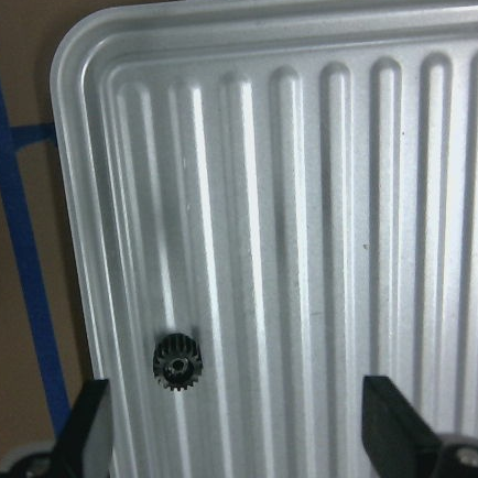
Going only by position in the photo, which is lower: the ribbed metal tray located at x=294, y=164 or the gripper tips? the gripper tips
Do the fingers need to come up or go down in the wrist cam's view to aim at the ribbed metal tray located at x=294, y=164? up
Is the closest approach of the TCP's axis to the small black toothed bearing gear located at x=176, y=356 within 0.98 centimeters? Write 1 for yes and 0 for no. 0
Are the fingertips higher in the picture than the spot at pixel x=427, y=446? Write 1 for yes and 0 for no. 1
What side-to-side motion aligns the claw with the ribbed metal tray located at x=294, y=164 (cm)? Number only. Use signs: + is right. 2.8
